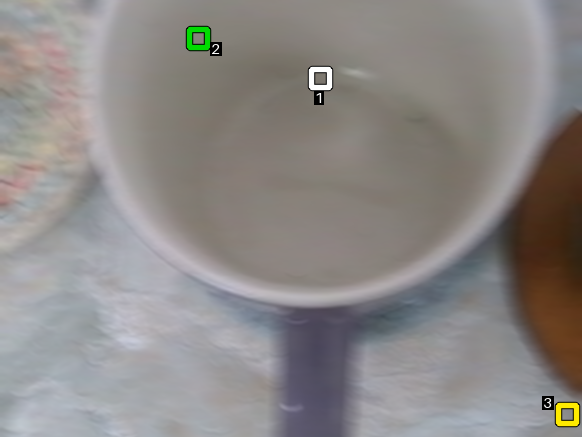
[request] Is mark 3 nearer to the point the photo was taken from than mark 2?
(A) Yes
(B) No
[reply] (B)
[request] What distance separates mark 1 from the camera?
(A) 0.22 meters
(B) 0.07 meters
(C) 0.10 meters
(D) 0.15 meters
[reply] (A)
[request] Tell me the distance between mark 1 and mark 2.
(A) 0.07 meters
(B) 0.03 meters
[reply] (A)
